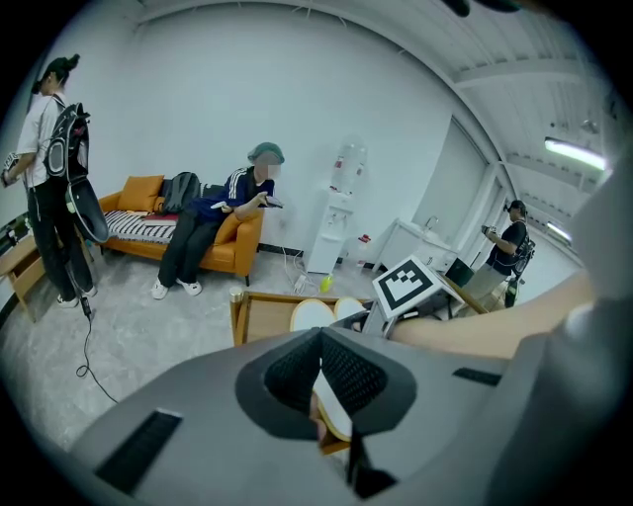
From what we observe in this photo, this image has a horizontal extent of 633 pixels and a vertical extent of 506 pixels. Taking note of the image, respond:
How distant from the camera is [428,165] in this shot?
4.608 feet

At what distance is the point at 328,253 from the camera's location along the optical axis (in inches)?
59.58

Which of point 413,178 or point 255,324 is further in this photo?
point 413,178

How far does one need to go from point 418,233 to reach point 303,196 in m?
1.283

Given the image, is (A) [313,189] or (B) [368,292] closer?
(A) [313,189]

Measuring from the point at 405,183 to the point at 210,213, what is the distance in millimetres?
1953

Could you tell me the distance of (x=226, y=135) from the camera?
101.0 centimetres

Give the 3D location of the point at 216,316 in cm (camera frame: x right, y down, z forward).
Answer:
(-67.8, 42.0, 85.1)

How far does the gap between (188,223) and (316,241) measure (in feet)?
3.445

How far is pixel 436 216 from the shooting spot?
178.7cm

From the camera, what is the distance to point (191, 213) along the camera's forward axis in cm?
81.5

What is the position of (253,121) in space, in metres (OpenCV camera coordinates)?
(-0.558, -1.186, 0.996)

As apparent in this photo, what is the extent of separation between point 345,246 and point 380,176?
0.899 meters

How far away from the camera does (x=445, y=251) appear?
1516 millimetres

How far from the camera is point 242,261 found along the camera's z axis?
0.993 metres

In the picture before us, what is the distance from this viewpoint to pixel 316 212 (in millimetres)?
1549

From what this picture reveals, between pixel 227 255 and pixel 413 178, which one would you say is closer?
pixel 227 255

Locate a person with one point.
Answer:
[40,133]
